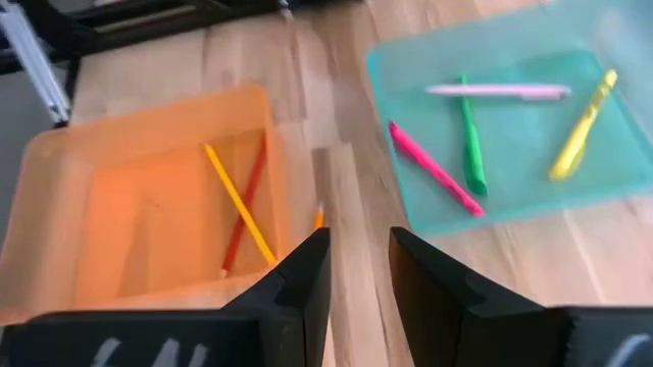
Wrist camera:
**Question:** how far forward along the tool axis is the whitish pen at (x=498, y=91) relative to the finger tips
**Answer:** about 0.27 m

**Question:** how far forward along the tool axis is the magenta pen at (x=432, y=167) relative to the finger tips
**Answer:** about 0.22 m

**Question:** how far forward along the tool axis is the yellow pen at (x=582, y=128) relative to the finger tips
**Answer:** about 0.22 m

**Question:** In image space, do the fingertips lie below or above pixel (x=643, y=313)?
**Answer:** above

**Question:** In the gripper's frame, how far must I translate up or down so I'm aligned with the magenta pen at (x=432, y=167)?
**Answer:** down 0.04 m

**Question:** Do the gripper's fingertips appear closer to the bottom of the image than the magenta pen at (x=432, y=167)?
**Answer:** yes

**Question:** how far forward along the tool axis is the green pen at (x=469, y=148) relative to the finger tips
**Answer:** about 0.22 m

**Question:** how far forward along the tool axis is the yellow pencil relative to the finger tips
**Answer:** about 0.22 m

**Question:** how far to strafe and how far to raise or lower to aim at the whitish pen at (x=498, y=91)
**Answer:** right 0.16 m; up 0.03 m

